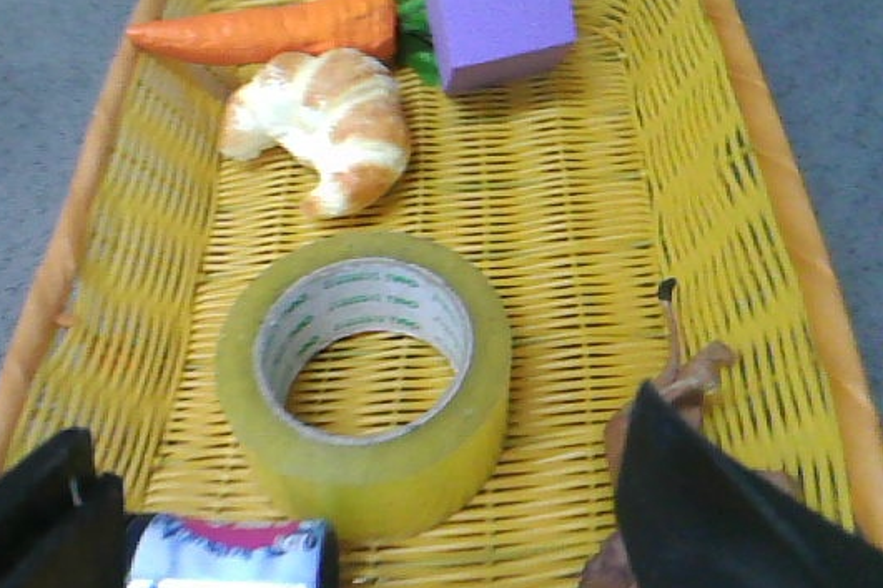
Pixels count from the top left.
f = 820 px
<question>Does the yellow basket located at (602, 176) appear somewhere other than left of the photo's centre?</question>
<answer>yes</answer>
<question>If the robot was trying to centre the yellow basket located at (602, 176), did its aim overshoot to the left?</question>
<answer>yes</answer>
